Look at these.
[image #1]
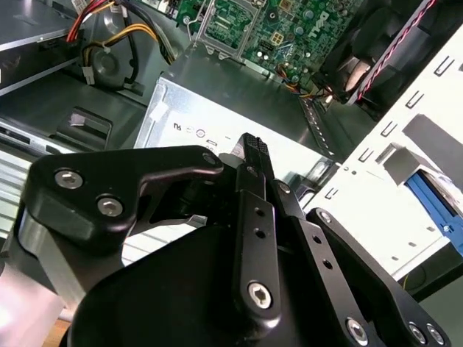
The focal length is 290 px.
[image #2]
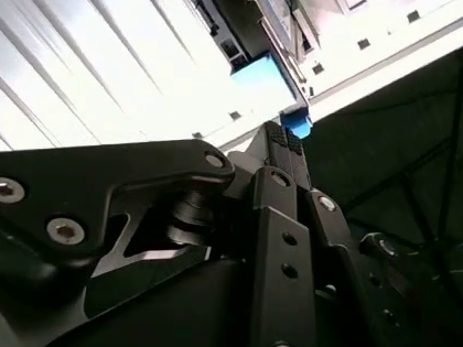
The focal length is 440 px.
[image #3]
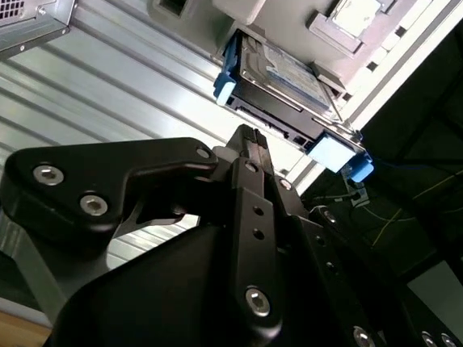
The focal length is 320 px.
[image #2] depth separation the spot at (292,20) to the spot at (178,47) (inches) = 3
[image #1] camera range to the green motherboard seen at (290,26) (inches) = 12
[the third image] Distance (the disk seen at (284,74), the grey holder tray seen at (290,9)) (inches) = 4
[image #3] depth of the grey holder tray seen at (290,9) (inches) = 12
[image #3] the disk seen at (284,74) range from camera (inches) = 10
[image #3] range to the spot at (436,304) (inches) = 61
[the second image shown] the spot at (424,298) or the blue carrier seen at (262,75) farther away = blue carrier seen at (262,75)
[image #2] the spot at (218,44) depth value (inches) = 8
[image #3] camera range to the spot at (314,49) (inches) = 13
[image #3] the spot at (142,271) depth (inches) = 3
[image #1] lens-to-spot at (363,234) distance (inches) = 19
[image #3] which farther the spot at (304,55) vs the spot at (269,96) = spot at (304,55)
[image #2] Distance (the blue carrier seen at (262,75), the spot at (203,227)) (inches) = 4
